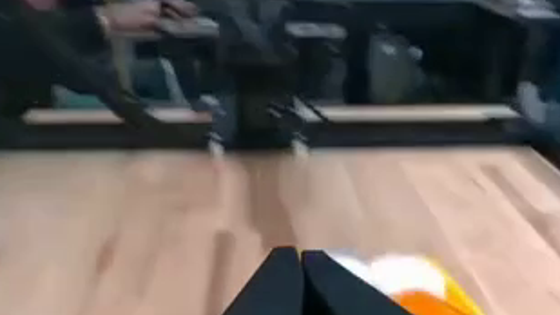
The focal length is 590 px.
Between the surface at x=86, y=78 and the surface at x=296, y=183, the greater distance from the camera belongs to the surface at x=86, y=78.
The distance separating the surface at x=481, y=190 and the surface at x=86, y=78 is roughly fifty-two centimetres.
Along the camera's viewing axis, the surface at x=133, y=185 is sixty-seven centimetres out.
The z-distance from the camera to the surface at x=17, y=15 is seventy-four centimetres.
The camera depth at the surface at x=477, y=286 is forty-nine centimetres.
